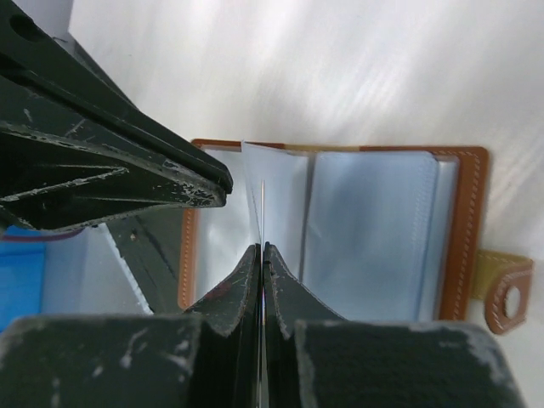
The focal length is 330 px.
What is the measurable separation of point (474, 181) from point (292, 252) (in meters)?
0.089

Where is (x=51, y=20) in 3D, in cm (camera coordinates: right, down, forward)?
(-35.7, -30.1, 53.3)

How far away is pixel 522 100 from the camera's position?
4.92 inches

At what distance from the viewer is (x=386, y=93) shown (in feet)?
0.530

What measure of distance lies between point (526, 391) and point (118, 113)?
178mm

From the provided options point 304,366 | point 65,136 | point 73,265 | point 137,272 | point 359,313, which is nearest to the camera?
point 304,366

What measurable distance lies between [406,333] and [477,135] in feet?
0.430

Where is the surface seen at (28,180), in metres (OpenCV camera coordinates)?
(-0.088, -0.010, 0.119)

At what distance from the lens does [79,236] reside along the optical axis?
44.7 centimetres

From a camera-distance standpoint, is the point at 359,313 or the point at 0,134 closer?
the point at 0,134

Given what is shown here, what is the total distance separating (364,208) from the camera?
0.162 meters

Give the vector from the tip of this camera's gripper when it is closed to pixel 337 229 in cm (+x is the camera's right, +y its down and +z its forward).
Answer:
(3.7, -0.9, 2.1)

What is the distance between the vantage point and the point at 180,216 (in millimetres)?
279

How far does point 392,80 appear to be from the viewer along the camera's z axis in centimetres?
16.0

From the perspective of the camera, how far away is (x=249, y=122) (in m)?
0.228

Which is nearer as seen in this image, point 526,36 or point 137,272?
point 526,36

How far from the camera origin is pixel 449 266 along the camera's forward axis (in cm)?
13.4

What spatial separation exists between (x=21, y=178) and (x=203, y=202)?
65 millimetres

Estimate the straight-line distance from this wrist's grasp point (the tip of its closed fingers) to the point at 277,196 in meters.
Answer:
0.029

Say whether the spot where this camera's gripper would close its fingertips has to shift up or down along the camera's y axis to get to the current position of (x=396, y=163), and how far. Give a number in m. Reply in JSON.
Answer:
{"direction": "up", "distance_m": 0.040}

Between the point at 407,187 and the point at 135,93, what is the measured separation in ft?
1.001

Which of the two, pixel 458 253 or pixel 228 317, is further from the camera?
pixel 458 253

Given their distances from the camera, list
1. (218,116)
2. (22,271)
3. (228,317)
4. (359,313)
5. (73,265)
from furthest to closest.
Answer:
(22,271), (73,265), (218,116), (359,313), (228,317)

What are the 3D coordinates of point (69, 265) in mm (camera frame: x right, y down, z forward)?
(-292, 85, 476)

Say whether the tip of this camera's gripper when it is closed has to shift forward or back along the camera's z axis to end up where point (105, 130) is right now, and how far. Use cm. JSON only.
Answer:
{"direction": "back", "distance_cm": 4.3}

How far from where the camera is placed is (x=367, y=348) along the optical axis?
3.2 cm

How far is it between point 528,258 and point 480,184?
3.3 cm
